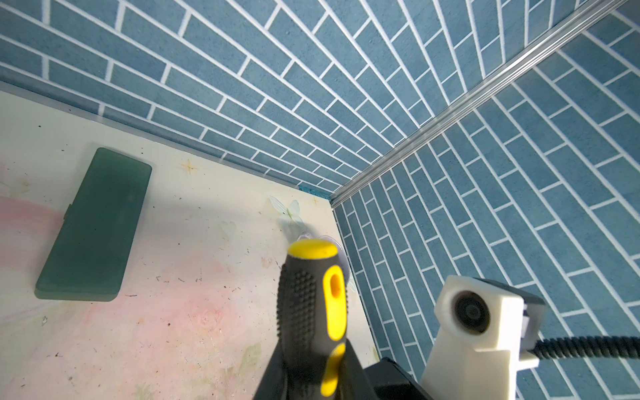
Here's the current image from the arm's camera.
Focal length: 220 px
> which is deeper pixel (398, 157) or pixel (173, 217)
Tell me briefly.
The more distant is pixel (398, 157).
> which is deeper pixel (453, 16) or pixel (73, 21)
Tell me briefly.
The more distant is pixel (453, 16).
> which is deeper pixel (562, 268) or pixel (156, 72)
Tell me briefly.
The more distant is pixel (562, 268).
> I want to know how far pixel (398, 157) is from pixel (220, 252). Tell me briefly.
543 millimetres
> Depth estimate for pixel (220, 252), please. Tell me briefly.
Depth: 406 millimetres.
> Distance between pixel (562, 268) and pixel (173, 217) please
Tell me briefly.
Looks like 726 millimetres.
